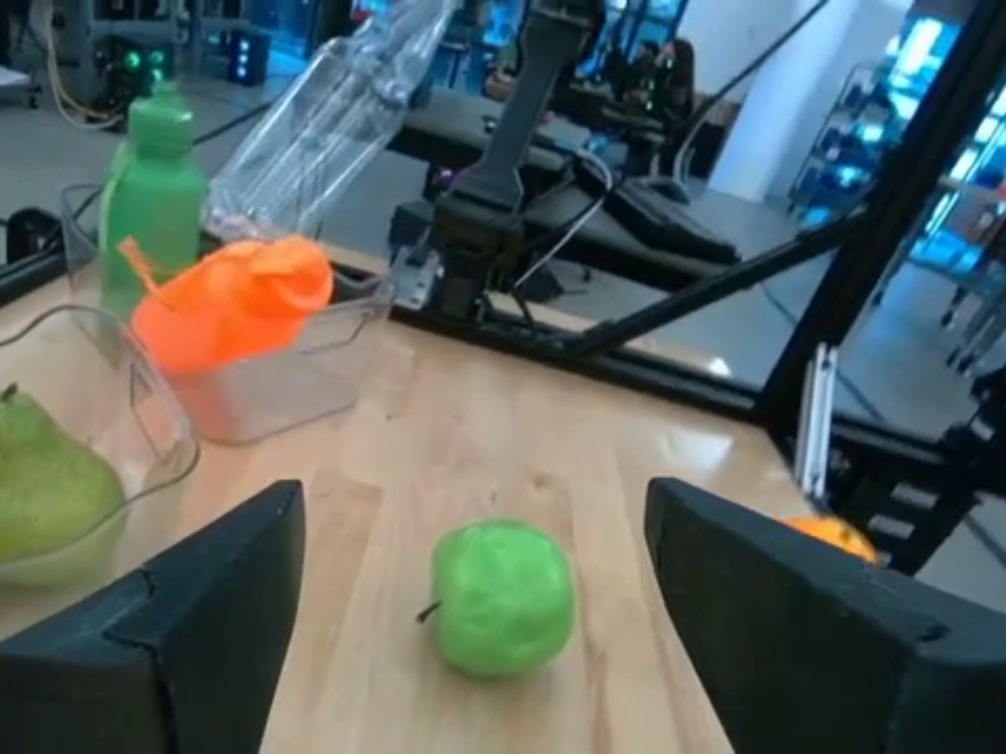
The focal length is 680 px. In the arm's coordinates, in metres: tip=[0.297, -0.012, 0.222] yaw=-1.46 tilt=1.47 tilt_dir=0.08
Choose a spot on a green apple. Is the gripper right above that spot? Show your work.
Green apple: at (504, 600)
Spot straight below the gripper: below the picture
Gap right in the picture ≈ 0.076 m
Gap up in the picture ≈ 0.157 m
Picture right, in the arm's axes = (cos(yaw), sin(yaw)) = (cos(-1.46), sin(-1.46)) = (0.111, -0.994)
Picture up, in the arm's axes = (-sin(yaw), cos(yaw)) = (0.994, 0.111)
Move = gap right · picture right + gap up · picture up = 0.076 · (0.111, -0.994) + 0.157 · (0.994, 0.111) = (0.164, -0.058) m
Goal = tip + move = (0.297, -0.012) + (0.164, -0.058) = (0.461, -0.070) m
Length of the move = √(0.164² + (-0.058)²) = 0.174 m
Lined up (within 0.02 m)? 0.174 ≥ 0.02, so no
